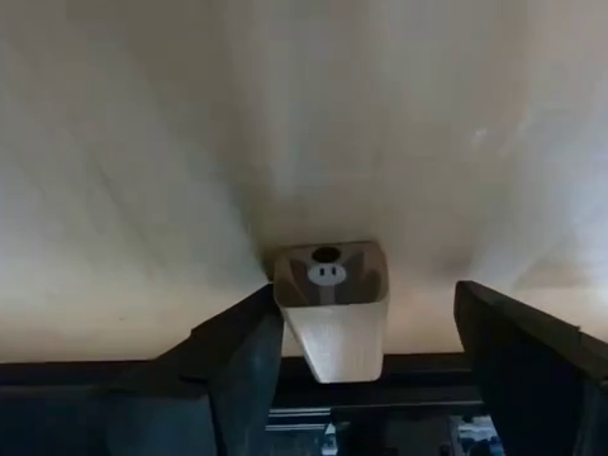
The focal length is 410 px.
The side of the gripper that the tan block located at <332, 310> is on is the left.
